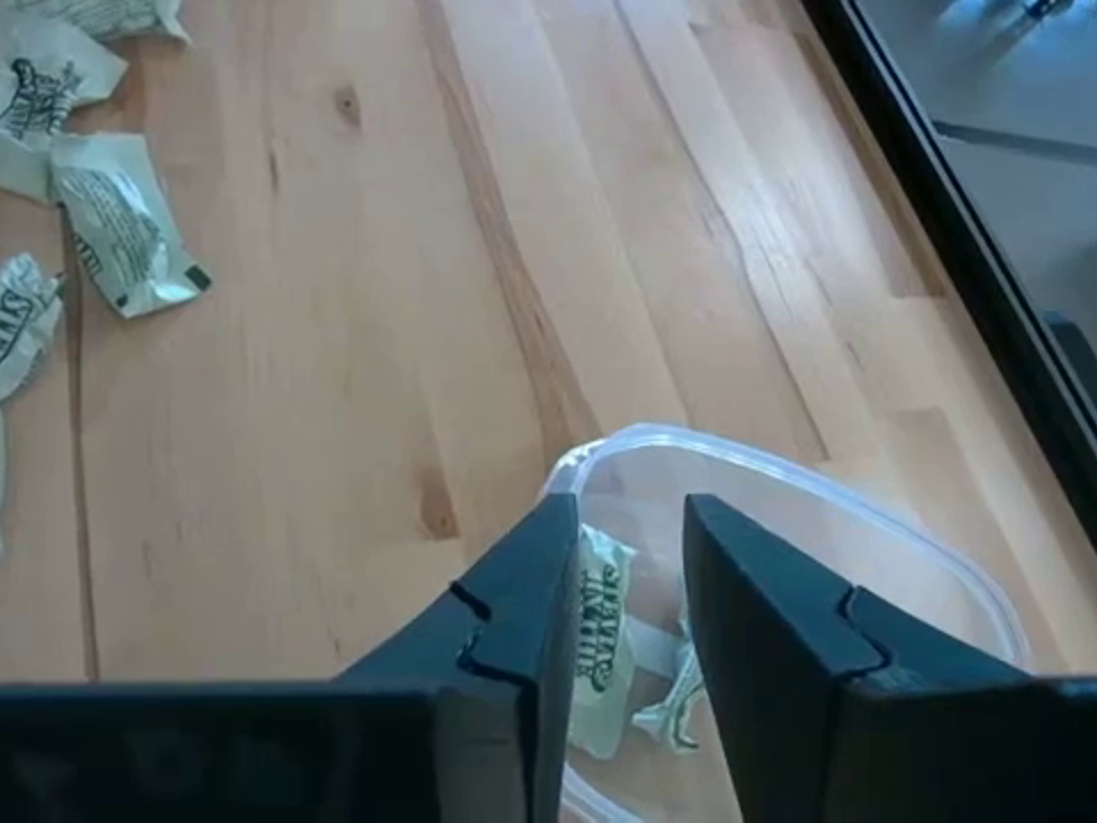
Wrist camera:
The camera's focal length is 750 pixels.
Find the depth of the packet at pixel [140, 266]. 0.192 metres, roughly.
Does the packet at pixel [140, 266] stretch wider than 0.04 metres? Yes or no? No
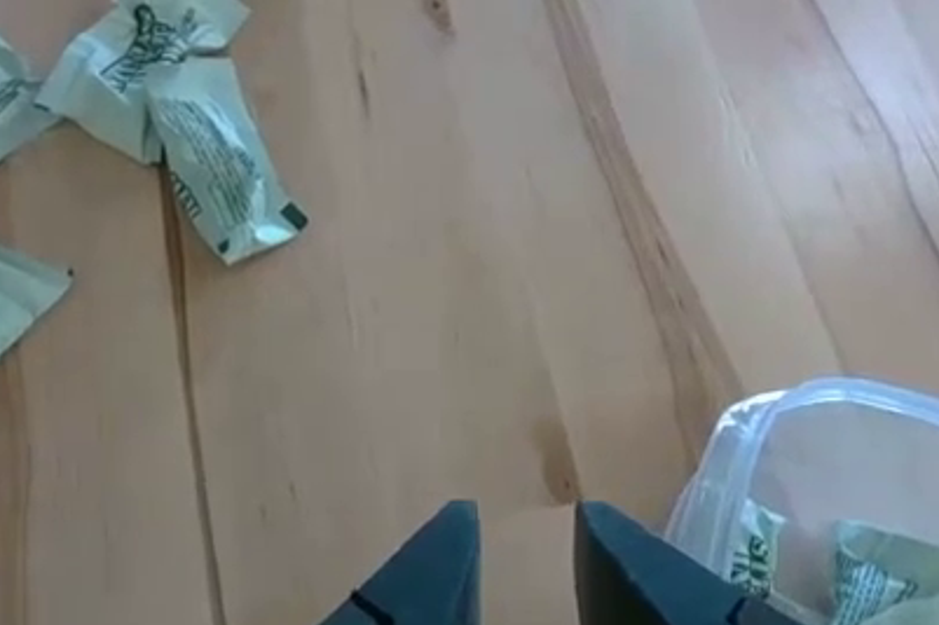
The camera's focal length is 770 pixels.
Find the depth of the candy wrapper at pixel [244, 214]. 0.180 metres, roughly.
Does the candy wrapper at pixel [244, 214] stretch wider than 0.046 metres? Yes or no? No
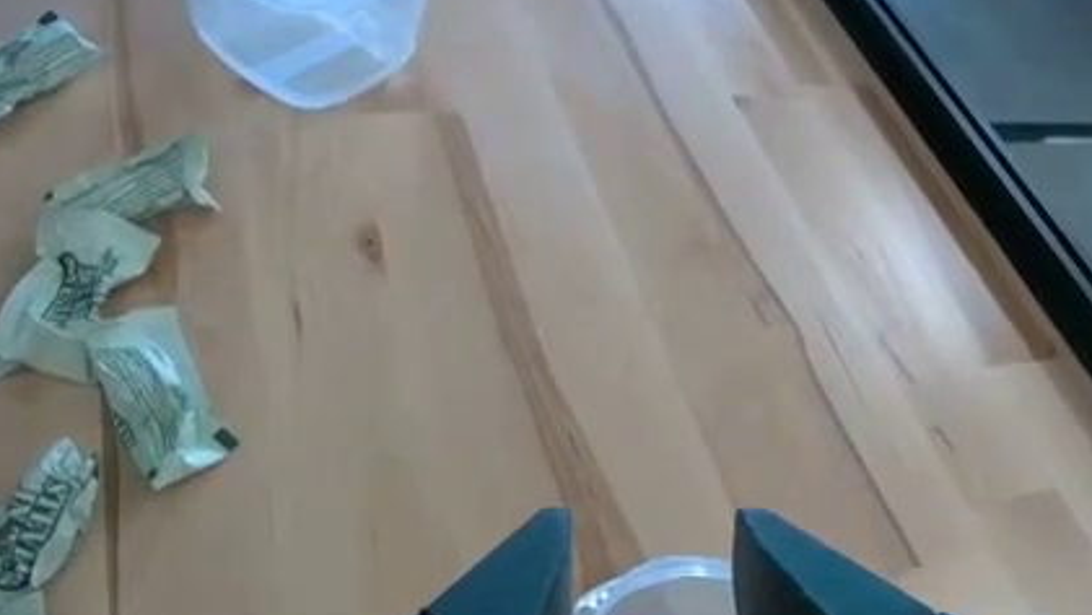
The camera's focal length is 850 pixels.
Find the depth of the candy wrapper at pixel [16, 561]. 0.197 metres, roughly.
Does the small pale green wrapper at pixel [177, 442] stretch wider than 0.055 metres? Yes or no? No
